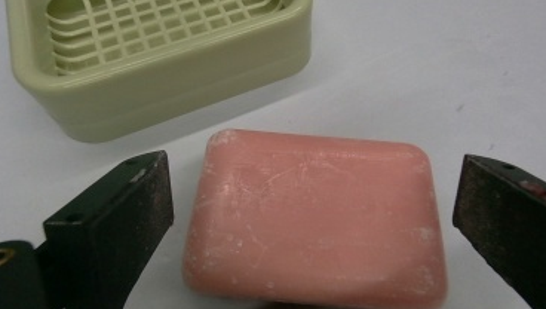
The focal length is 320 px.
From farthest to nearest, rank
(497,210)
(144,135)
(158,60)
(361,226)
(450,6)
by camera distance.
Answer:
(450,6)
(144,135)
(158,60)
(361,226)
(497,210)

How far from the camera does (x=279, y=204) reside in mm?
86

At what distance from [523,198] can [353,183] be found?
4.3 centimetres

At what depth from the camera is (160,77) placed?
12.7cm

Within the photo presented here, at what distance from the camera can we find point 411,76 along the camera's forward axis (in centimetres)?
15.7

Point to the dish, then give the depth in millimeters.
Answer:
[155,40], 148 millimeters

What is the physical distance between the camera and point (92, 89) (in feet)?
0.390

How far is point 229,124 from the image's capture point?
0.144 m

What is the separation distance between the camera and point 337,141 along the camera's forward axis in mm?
97

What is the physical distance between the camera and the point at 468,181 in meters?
0.085

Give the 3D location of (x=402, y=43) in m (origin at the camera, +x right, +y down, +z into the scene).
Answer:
(0.069, -0.058, 0.167)

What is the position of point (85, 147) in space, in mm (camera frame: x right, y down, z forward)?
(-80, -3, 139)

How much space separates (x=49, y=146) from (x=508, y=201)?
0.542ft

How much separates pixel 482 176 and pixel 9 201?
165 mm

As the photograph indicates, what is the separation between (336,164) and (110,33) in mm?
122

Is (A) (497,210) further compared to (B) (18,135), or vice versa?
(B) (18,135)

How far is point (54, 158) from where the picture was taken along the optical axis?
5.40 inches

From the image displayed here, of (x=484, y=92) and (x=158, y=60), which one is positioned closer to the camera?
(x=158, y=60)
